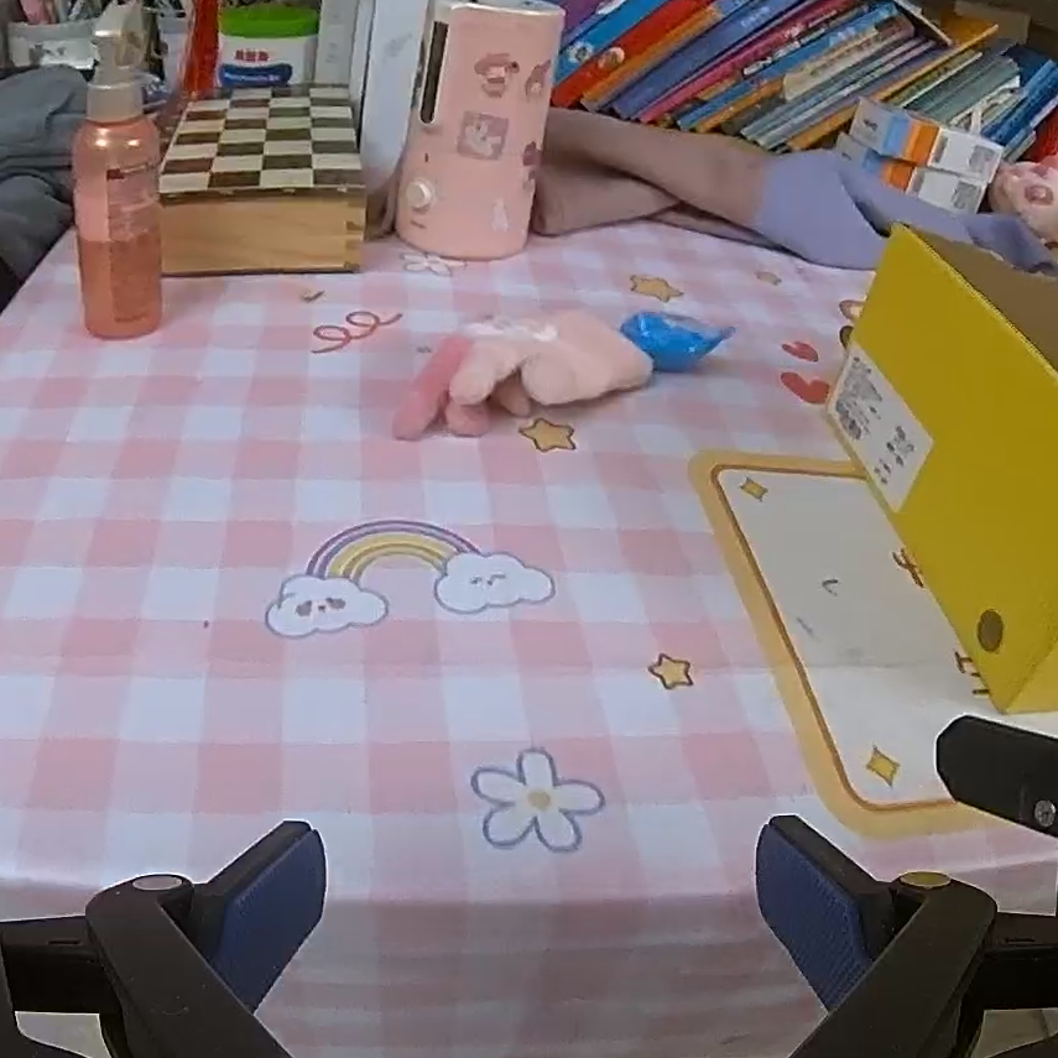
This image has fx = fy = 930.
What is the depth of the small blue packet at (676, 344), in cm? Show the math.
Real span ≈ 4.9 cm
Endpoints: (620, 332), (712, 353)
Span in the image = sqrt((712 - 620)^2 + (353 - 332)^2) = 94 px
Distance = focal length * real span / span in the image = 930 * 4.9 / 94 = 48.5 cm
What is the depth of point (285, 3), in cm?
67.7
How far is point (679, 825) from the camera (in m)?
0.279
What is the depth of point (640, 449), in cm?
42.1
